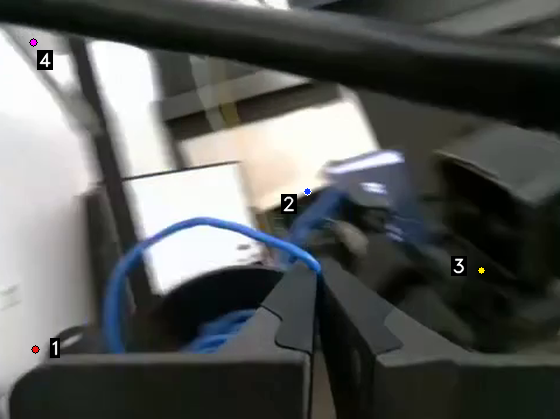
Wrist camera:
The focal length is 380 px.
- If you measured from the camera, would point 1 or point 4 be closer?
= point 4
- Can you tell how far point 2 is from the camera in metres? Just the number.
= 3.28
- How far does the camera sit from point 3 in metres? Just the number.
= 0.18
